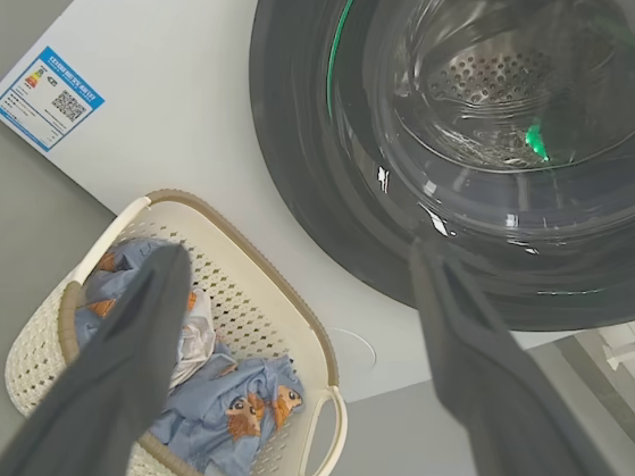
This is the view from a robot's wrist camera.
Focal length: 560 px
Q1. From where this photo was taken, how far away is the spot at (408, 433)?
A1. ~88.5 centimetres

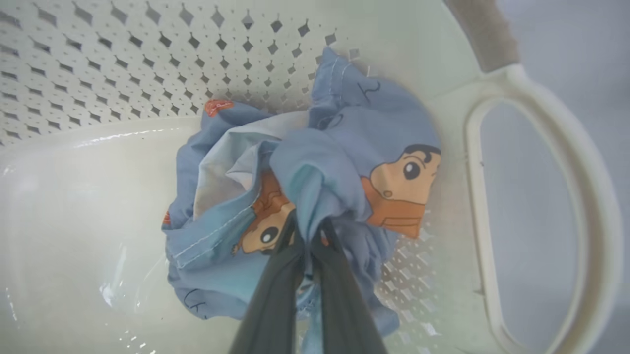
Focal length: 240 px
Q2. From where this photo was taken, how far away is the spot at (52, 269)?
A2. ~15.5 centimetres

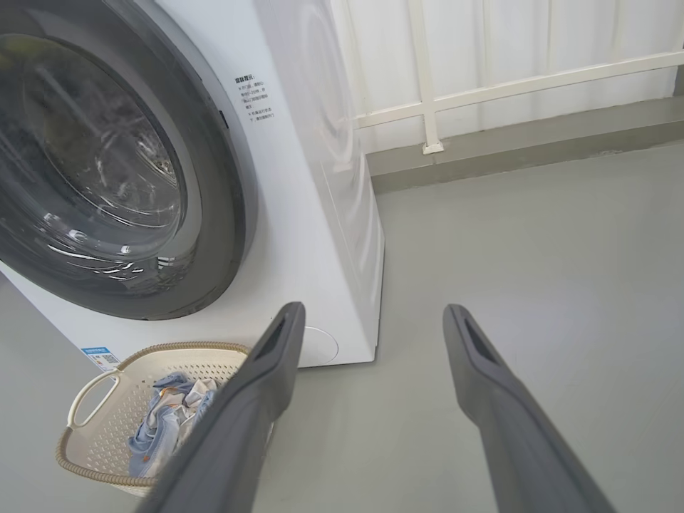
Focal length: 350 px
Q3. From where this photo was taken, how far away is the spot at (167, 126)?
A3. ~37.8 centimetres

